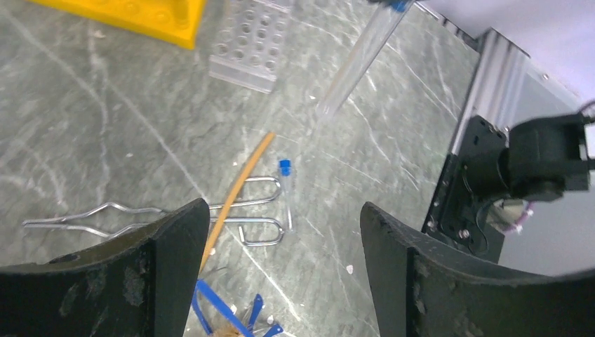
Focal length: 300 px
Along the gripper's axis, how far is the tan rubber hose at pixel (267, 140) ahead of the jaws (mm)?
172
Is the gripper more to the left than the tan rubber hose at pixel (267, 140) is? Return a boolean.
false
